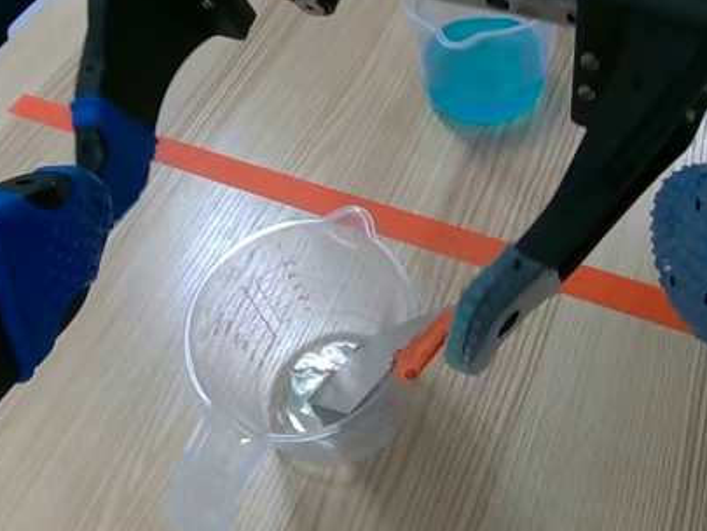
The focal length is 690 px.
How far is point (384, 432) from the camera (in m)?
0.305
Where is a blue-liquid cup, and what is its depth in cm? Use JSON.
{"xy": [484, 58], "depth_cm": 37.3}
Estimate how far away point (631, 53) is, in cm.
13.6
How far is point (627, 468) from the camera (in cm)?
29.5
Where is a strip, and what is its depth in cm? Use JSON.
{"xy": [643, 301], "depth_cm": 33.8}
